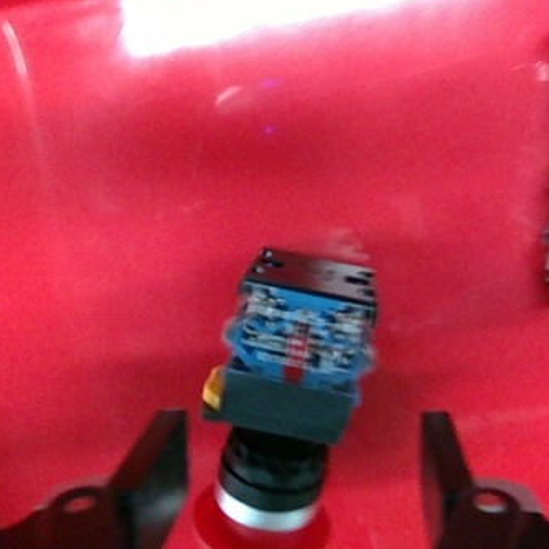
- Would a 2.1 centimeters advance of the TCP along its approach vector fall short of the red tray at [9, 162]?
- No.
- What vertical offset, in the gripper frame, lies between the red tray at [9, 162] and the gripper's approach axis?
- Up 7.2 centimeters.
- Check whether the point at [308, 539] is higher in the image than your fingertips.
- No.
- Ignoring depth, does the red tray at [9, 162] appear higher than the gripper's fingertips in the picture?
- Yes.
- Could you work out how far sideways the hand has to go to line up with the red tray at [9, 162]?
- Left 7.8 centimeters.
